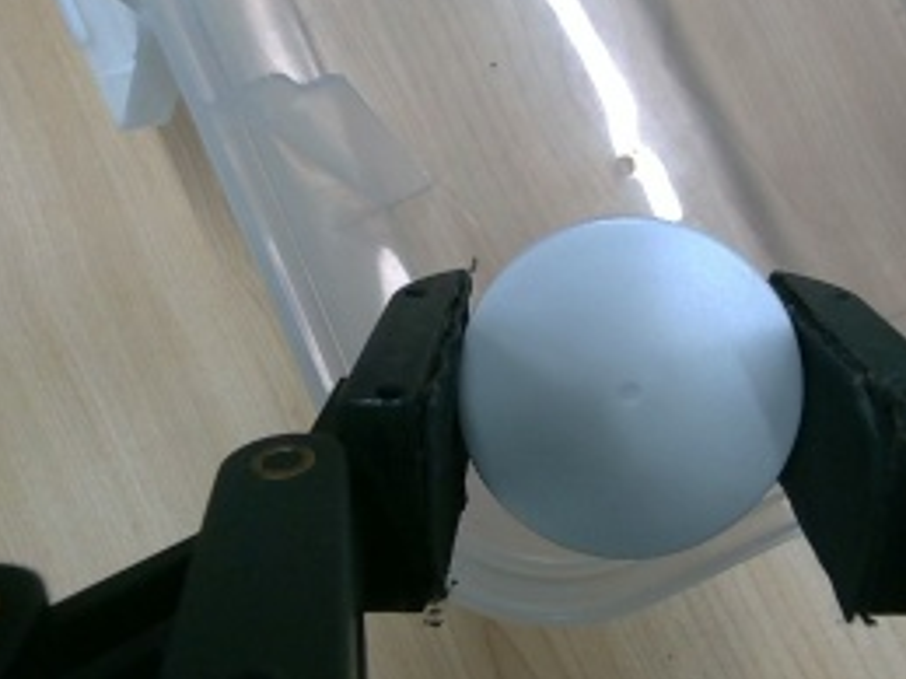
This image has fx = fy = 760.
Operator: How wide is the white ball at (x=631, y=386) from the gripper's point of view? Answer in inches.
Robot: 1.5 inches
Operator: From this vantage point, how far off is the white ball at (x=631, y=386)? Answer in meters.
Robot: 0.081 meters
